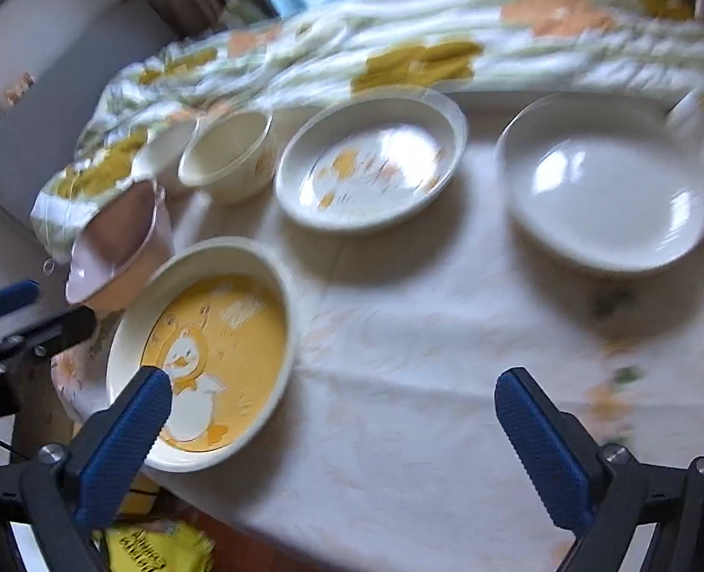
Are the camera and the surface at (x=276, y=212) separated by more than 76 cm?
no
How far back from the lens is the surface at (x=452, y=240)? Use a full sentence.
From the lens, the surface at (x=452, y=240) is about 28.2 cm away.
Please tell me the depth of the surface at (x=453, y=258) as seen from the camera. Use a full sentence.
In this image, the depth of the surface at (x=453, y=258) is roughly 27.5 cm.
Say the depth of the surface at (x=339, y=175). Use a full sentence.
The photo places the surface at (x=339, y=175) at a depth of 35.2 cm.
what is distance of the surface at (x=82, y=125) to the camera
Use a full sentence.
The photo places the surface at (x=82, y=125) at a depth of 100.8 cm.
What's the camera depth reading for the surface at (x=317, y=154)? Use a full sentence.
The distance between the lens and the surface at (x=317, y=154) is 37.3 cm.
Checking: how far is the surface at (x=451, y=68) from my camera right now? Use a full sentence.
The surface at (x=451, y=68) has a depth from the camera of 68.0 cm.
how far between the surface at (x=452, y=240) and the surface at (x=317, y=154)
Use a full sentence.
The vector from the surface at (x=452, y=240) to the surface at (x=317, y=154) has a length of 17.5 cm.
